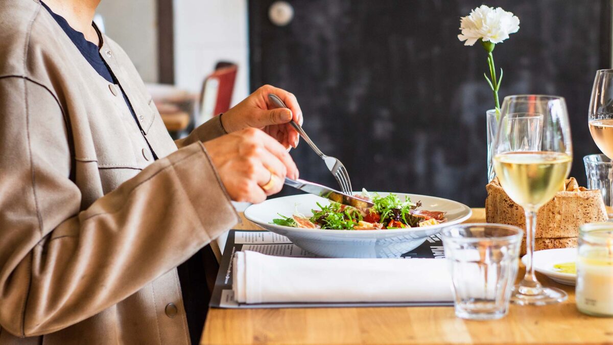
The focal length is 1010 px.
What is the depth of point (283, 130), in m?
1.454
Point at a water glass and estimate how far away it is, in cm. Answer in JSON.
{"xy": [481, 268], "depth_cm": 96.3}
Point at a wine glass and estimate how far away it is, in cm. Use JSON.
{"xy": [532, 171], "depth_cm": 98.9}
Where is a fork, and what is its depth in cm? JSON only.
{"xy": [327, 159], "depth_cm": 136.2}
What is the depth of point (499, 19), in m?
1.235
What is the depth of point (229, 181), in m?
1.039
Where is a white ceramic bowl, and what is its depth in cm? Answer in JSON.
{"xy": [353, 237], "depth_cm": 109.8}
